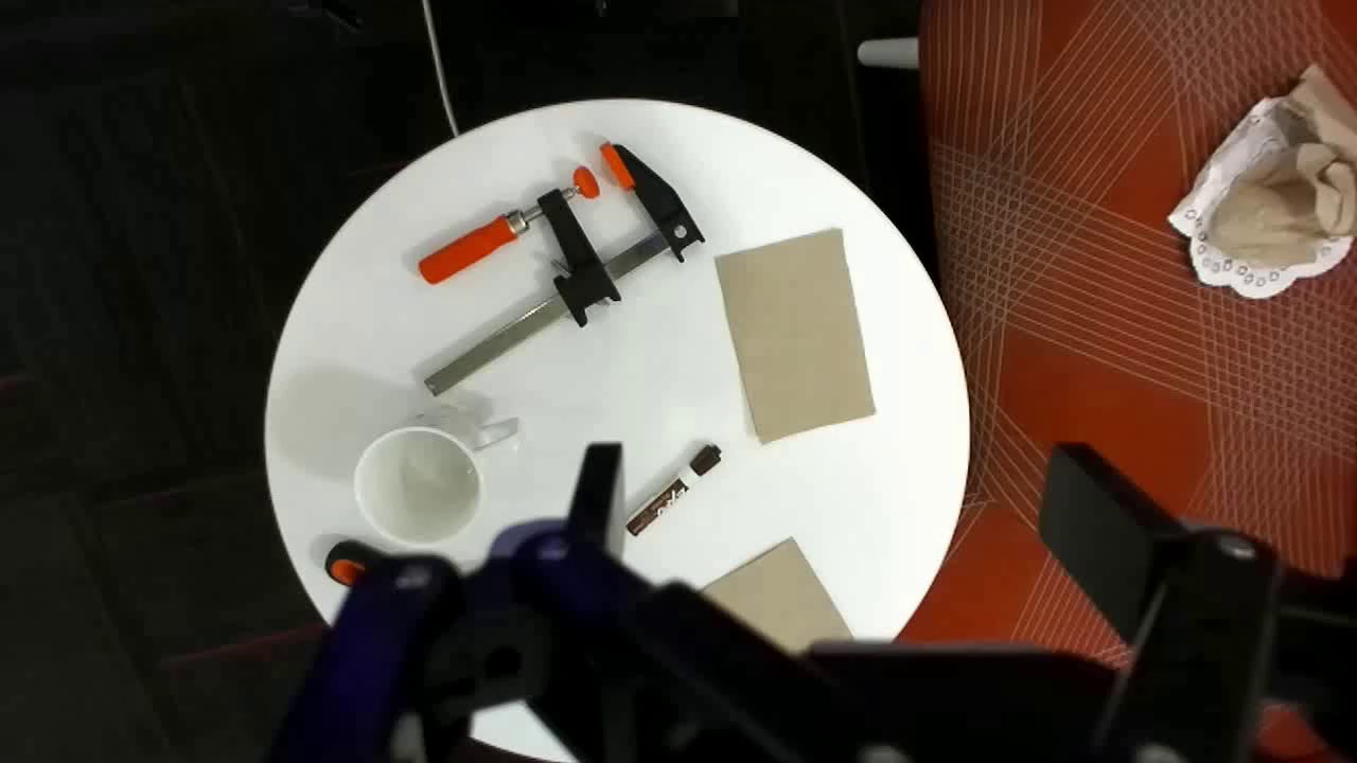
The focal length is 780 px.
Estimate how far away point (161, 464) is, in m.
1.396
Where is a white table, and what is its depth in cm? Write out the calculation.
Position in the image: (658, 366)
Edges: (278, 351), (962, 377)
Size in pixels = √((962 − 278)² + (377 − 351)²) = 684 px
Actual size ≈ 57.5 cm
Distance from the camera = focal length × actual size / size in pixels = 780 × 57.5 / 684 = 65.6 cm
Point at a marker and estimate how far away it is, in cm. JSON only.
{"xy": [672, 490], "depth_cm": 67.5}
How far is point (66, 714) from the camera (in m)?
1.531
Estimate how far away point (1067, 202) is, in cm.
96.9
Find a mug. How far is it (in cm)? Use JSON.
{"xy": [420, 488], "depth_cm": 62.5}
